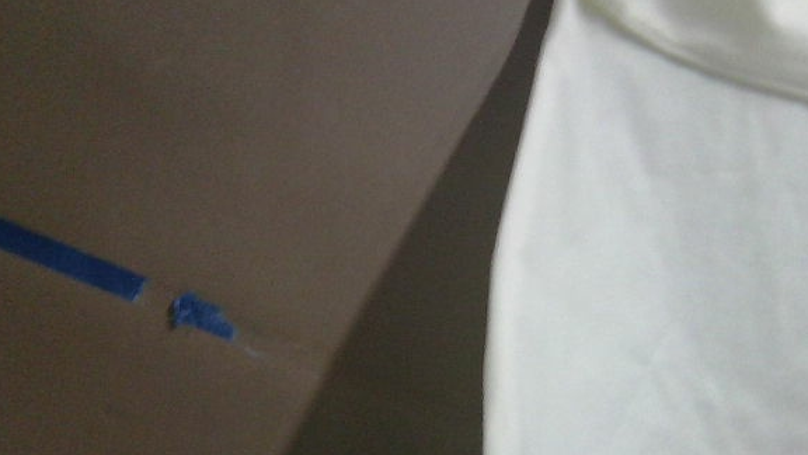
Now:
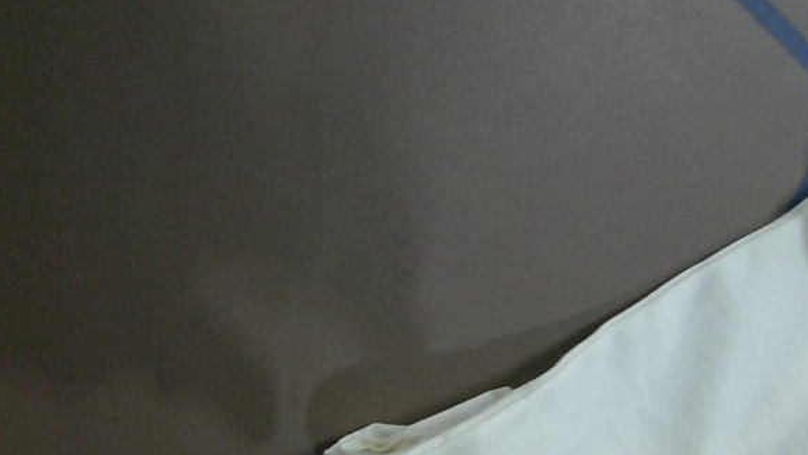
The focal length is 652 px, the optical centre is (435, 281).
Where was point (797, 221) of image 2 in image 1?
out of view
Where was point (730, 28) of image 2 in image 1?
out of view
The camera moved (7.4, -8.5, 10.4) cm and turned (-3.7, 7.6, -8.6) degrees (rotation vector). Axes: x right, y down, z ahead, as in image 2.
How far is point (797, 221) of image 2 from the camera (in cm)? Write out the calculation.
Match in image 1: out of view, so can't triangulate
Estimated depth ≈ 26.6 cm
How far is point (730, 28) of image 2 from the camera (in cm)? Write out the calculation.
Match in image 1: out of view, so can't triangulate
Estimated depth ≈ 24.7 cm
